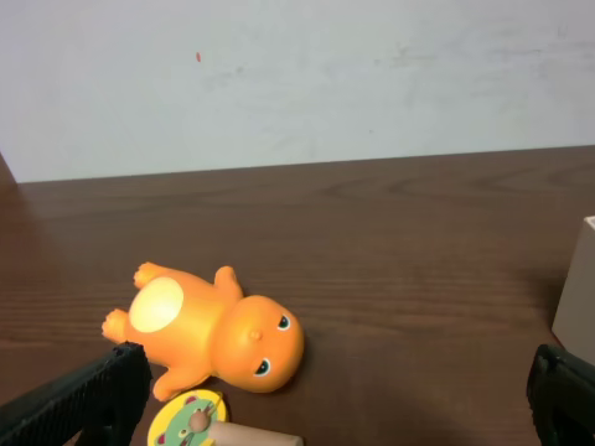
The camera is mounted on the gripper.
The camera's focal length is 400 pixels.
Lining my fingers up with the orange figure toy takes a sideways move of 80 mm to the left.
